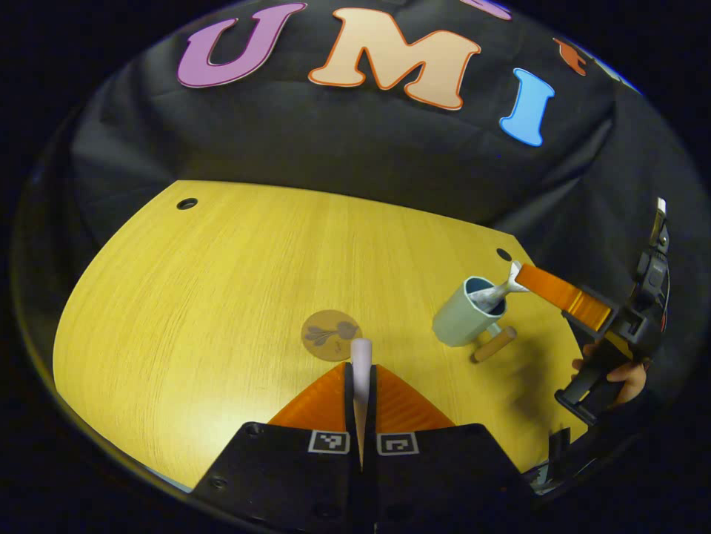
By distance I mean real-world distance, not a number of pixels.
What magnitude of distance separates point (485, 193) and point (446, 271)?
0.348m

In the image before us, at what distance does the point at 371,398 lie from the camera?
0.103 m

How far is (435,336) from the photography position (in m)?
0.333

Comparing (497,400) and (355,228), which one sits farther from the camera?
(355,228)

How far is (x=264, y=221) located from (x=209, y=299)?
24.2 centimetres

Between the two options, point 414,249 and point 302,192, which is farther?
point 302,192

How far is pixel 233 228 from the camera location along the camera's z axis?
44.7cm

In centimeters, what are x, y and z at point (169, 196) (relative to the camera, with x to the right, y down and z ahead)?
(-52.2, -22.7, 48.4)

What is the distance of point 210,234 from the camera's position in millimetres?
416

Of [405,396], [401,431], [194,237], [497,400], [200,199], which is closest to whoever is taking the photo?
[401,431]

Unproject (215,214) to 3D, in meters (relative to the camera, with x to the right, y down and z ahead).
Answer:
(-0.323, -0.138, 0.467)

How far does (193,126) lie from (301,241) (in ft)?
1.563

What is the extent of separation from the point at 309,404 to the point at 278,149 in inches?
23.52

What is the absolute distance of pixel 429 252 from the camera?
1.619 ft

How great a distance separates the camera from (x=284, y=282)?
0.367 m

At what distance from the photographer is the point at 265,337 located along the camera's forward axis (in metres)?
0.284

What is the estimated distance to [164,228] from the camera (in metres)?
0.398

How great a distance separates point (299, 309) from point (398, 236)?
0.294 metres

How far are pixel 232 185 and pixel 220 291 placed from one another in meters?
0.414

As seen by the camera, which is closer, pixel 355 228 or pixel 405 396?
pixel 405 396

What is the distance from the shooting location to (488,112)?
15.83 inches

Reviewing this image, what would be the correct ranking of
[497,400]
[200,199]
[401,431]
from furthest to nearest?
[200,199], [497,400], [401,431]

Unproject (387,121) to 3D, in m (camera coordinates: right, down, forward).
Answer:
(0.071, -0.384, 0.450)
